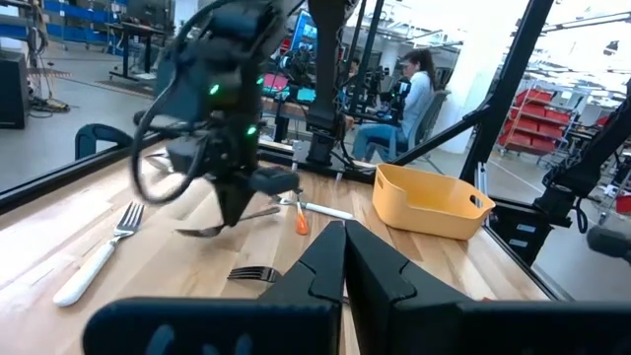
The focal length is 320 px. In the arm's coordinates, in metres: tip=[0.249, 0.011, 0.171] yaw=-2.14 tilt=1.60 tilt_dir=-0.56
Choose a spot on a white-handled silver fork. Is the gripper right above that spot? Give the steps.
White-handled silver fork: at (69, 295)
Where the gripper would land: below the picture
Gap right in the picture ≈ -0.201 m
Gap up in the picture ≈ 0.138 m
Picture right, in the arm's axes = (cos(yaw), sin(yaw)) = (cos(-2.14), sin(-2.14)) = (-0.539, -0.842)
Picture up, in the arm's axes = (-sin(yaw), cos(yaw)) = (0.842, -0.539)
Move = gap right × picture right + gap up × picture up = -0.201 × (-0.539, -0.842) + 0.138 × (0.842, -0.539) = (0.225, 0.095) m
Goal = tip + move = (0.249, 0.011) + (0.225, 0.095) = (0.474, 0.106) m
Distance to move = √(0.225² + 0.095²) = 0.244 m
Lined up (within 0.02 m)? 0.244 ≥ 0.02, so no
